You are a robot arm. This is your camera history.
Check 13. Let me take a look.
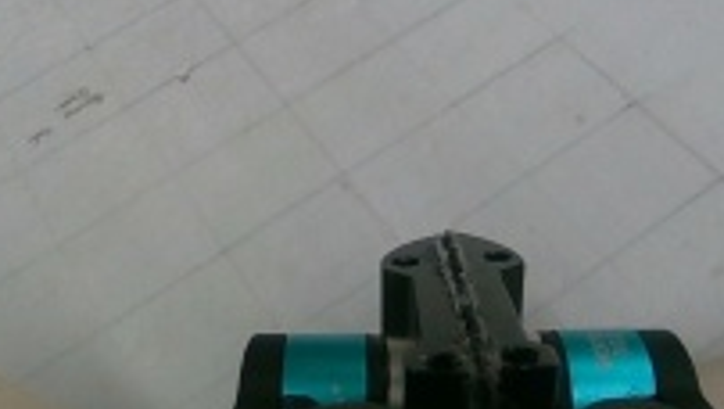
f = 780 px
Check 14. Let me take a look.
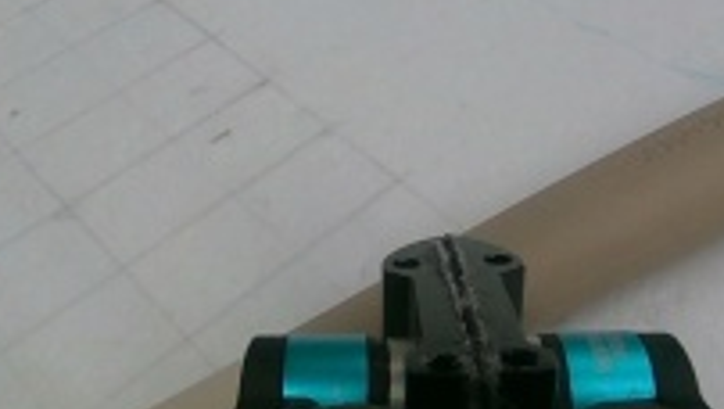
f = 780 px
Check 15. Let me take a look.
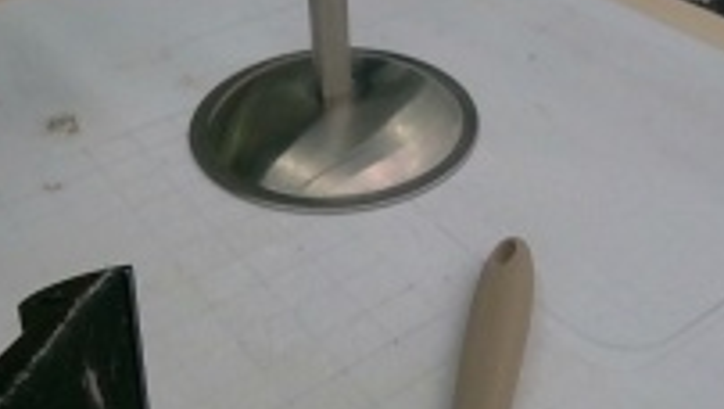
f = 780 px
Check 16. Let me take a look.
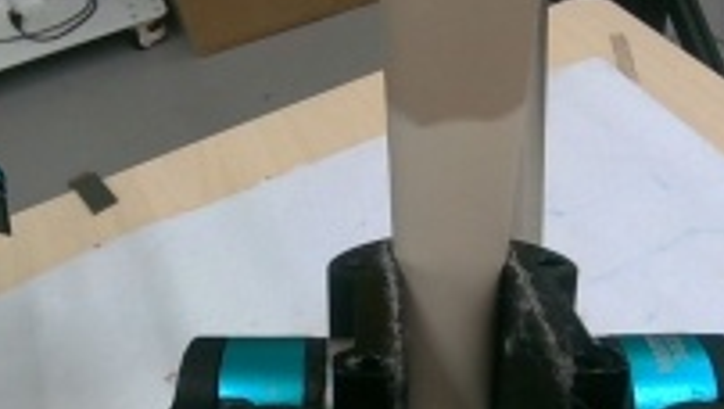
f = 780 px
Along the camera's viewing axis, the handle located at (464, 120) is 3.4 inches out.
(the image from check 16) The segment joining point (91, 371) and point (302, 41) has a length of 64.4 inches.
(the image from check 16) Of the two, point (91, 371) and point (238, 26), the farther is point (238, 26).
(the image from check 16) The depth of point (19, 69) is 83.2 inches.
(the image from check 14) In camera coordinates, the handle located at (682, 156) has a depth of 4.6 inches.
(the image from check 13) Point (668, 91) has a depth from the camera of 5.3 inches.
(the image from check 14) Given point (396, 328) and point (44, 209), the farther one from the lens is point (44, 209).
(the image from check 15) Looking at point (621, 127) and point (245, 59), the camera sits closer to point (621, 127).
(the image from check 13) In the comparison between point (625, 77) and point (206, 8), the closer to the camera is point (625, 77).
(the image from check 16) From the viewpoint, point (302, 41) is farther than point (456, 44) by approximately 75.5 inches.
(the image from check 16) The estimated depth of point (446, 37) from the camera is 3.2 inches.
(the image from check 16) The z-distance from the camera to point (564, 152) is 20.4 inches.
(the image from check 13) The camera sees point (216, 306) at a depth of 4.9 inches.
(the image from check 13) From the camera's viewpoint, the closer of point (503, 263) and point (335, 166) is point (503, 263).
